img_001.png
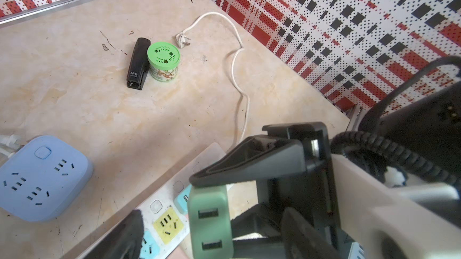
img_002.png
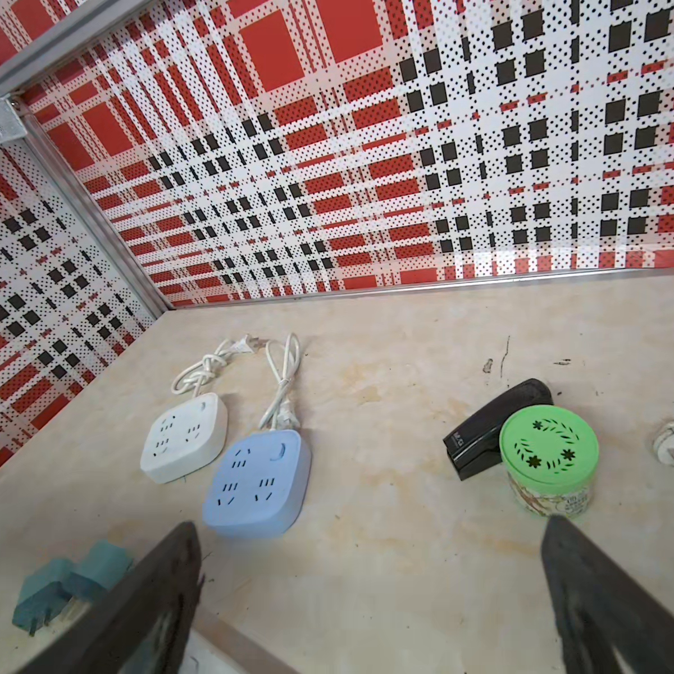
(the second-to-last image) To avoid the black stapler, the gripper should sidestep right.
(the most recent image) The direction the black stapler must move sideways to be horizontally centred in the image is left.
